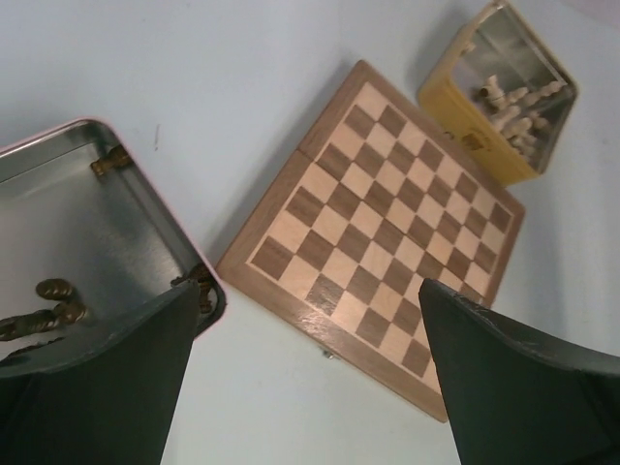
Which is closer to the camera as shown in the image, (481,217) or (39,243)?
(39,243)

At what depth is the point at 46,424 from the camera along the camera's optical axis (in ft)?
0.215

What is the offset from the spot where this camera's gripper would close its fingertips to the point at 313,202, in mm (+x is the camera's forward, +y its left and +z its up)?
(214, -2, 49)

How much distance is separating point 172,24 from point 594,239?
634 millimetres

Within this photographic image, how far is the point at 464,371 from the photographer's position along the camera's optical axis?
0.347ft

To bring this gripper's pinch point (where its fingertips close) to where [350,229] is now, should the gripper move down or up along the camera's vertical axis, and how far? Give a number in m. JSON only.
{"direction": "up", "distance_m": 0.024}

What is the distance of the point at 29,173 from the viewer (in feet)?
0.956

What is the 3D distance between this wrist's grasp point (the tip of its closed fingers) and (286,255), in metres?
0.197

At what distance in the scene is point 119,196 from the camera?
315 mm

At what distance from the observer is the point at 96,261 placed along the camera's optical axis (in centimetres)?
30.2

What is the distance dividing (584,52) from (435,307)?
0.734 meters

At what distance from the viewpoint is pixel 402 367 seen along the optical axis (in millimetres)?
376

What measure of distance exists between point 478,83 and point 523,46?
82 millimetres

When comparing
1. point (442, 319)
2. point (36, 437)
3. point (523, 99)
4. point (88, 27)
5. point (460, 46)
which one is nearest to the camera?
point (36, 437)

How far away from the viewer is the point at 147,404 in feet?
0.341

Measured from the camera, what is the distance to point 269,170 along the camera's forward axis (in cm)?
37.7

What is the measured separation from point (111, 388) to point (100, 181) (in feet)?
0.890

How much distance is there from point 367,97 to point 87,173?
28.2 cm

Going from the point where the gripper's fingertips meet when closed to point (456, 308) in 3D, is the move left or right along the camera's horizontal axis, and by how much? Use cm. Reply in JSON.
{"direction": "right", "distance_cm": 4.4}

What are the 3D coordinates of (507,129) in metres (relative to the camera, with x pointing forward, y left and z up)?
(0.510, -0.263, 0.144)

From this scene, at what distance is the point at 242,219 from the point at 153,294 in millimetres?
103

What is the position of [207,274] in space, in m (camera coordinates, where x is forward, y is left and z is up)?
(0.317, 0.088, -0.033)

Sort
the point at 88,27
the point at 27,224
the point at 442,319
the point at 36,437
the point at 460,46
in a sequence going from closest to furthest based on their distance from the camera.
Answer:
the point at 36,437
the point at 442,319
the point at 27,224
the point at 88,27
the point at 460,46

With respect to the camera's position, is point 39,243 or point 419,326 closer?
point 39,243

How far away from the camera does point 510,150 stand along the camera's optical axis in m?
0.445

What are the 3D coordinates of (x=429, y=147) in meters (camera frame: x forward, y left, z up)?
(0.434, -0.134, 0.101)

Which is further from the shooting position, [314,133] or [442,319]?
[314,133]
